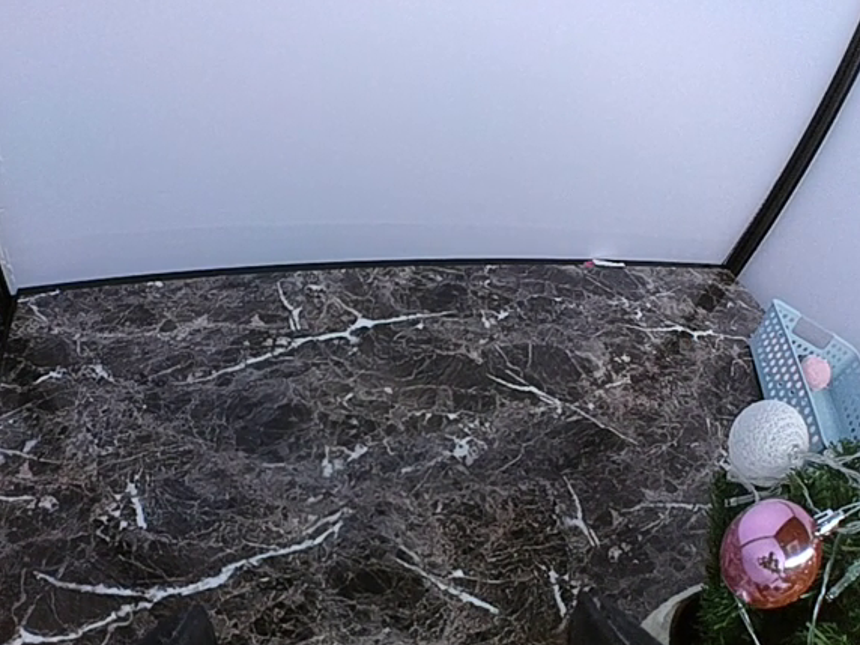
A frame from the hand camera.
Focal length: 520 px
### Which would a lidar pulse from the camera bounce back from sooner: the white cotton ornament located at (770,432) or the pink bauble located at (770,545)?
the pink bauble

### If the white cotton ornament gets picked up only if it is not farther from the camera than the pink bauble, does the white cotton ornament get picked up?
no

### If the next step is backing off from the white cotton ornament, which way, left or right in the camera image, should the gripper head?
left

### When the gripper slides sideways to push the pink bauble, which side of the gripper leads, left or right, from the camera's view?
right

### Suppose another picture is butted against this photo's right edge. Is the white cotton ornament nearer that shared border than the opposite edge?
yes

### If you pan a magnifier downward starting at the photo's top edge, which of the white cotton ornament or the pink bauble does it pass over first?
the white cotton ornament

